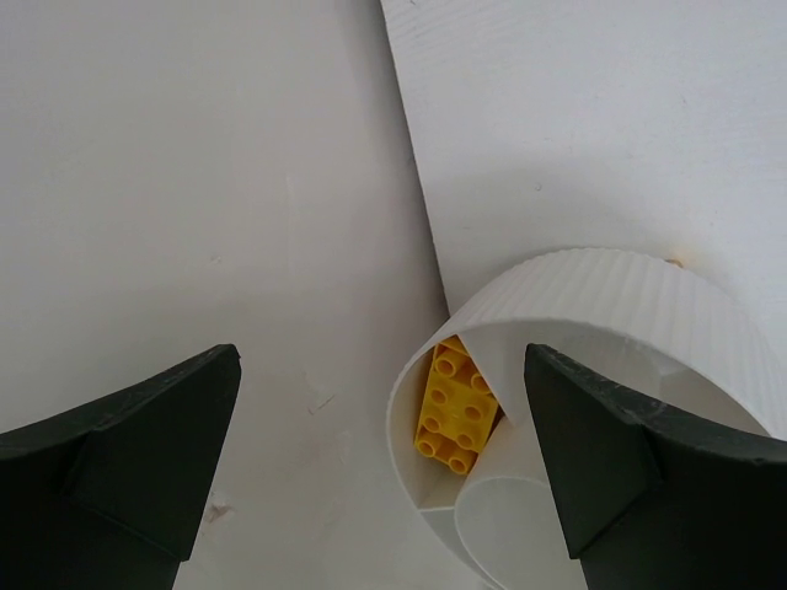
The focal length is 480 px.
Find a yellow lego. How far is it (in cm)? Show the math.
Position in the image: (460, 406)
Endpoints: (424, 398), (495, 413)
Span in pixels = √((495 - 424)² + (413 - 398)²) = 73 px
Physical span ≈ 3.2 cm
Depth = focal length · physical span / span in pixels = 480 · 3.2 / 73 = 21.0 cm
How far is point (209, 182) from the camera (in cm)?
16.3
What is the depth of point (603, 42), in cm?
18.7
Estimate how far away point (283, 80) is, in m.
0.190
